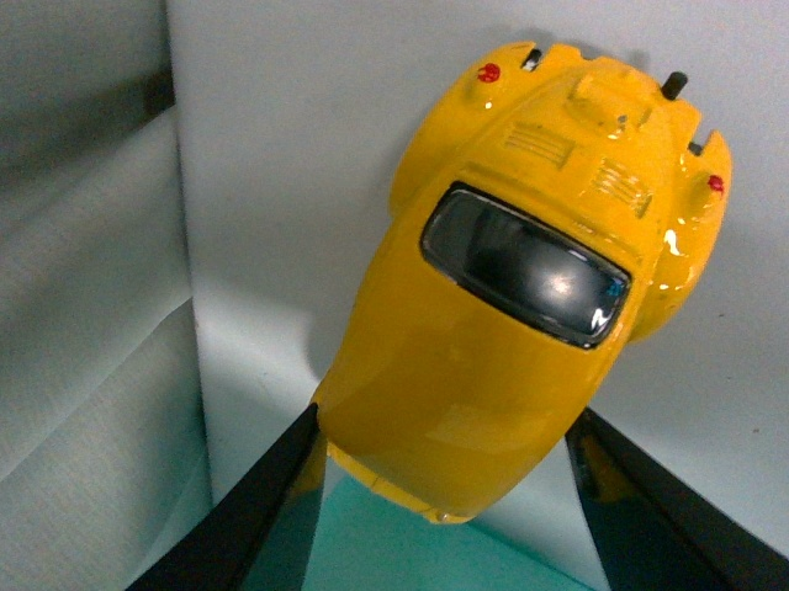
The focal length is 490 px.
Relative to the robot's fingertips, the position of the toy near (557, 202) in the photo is higher.
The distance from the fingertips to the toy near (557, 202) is 5.3 cm.
